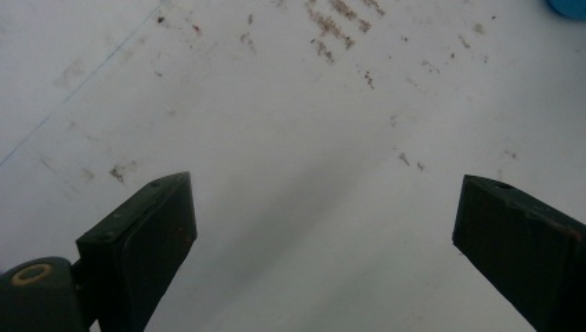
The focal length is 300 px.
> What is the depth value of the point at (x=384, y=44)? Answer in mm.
159
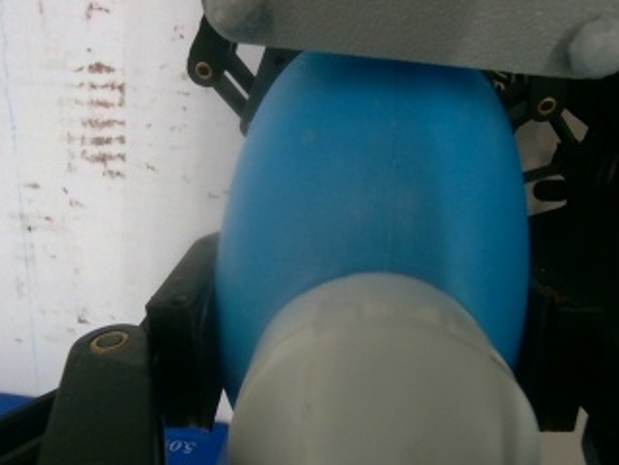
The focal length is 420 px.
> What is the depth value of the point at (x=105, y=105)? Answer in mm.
278
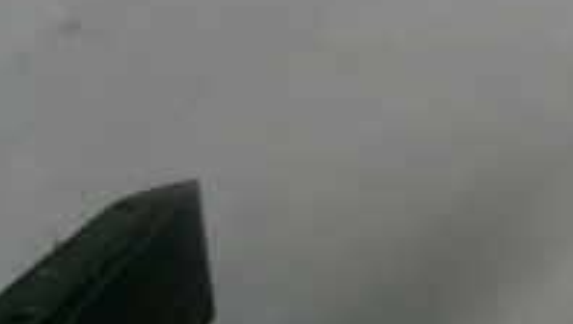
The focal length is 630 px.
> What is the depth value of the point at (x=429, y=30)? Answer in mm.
131
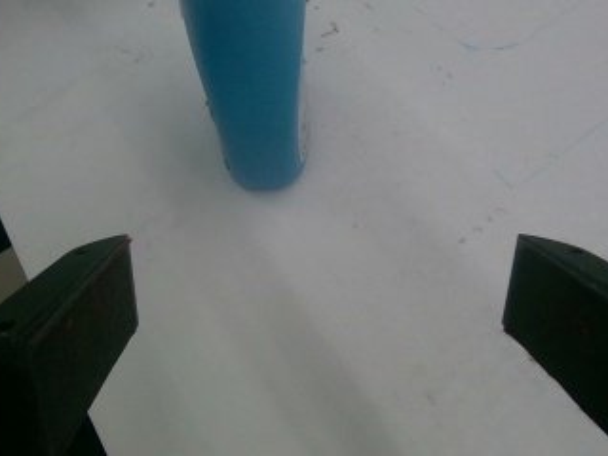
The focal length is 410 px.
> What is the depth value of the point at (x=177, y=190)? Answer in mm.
262
